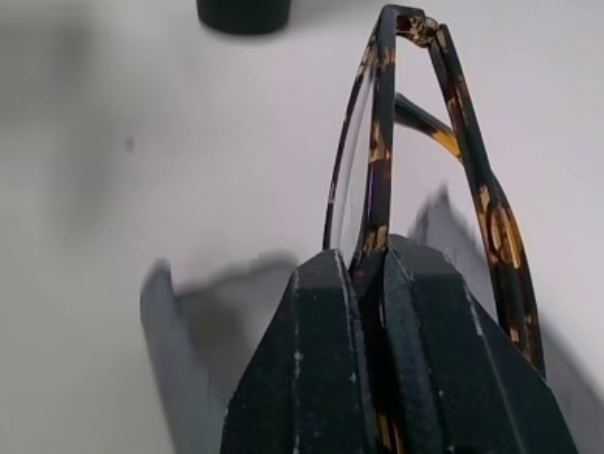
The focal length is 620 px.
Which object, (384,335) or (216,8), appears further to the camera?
(216,8)

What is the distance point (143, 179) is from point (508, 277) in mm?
213

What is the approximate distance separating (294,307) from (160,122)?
25.4 cm

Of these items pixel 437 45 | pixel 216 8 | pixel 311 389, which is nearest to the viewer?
pixel 311 389

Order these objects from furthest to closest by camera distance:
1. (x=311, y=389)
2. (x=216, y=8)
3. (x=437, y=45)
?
(x=216, y=8), (x=437, y=45), (x=311, y=389)

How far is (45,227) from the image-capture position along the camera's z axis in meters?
0.245

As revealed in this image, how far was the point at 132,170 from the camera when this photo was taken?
27.9cm

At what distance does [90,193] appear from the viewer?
264 mm

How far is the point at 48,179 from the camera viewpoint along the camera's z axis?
0.268 meters

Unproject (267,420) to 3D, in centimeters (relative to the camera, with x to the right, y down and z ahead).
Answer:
(-0.3, 1.9, 6.1)

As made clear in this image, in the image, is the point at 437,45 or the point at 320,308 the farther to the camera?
the point at 437,45

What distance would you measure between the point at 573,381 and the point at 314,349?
0.161 metres

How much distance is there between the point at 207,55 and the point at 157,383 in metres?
0.228

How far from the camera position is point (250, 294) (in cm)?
22.4

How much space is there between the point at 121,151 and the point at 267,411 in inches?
9.69

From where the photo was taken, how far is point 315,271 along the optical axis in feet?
0.259

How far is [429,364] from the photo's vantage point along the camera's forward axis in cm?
6.3

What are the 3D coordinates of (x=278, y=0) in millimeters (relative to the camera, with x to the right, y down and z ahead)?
(-15, -142, 384)

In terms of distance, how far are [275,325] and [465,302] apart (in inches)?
0.88

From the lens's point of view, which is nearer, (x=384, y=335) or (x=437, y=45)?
(x=384, y=335)

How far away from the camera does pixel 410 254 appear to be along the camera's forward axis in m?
0.080

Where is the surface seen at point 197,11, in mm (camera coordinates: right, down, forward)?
(-68, -141, 401)

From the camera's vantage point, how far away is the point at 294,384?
6.3 centimetres
